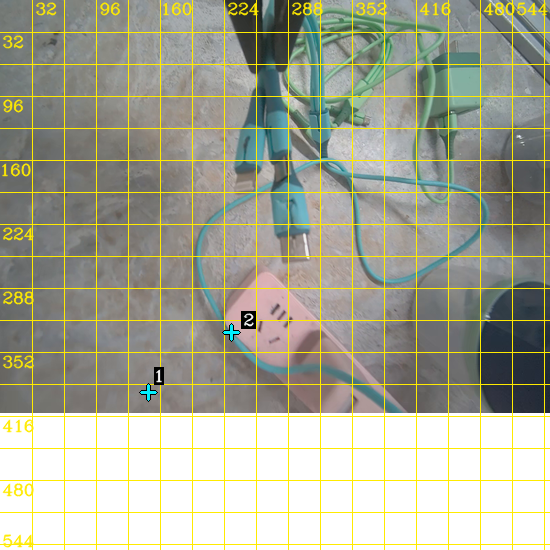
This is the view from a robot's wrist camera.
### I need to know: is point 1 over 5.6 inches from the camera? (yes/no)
Yes

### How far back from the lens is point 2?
About 6.4 inches

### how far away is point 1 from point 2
About 3.3 inches

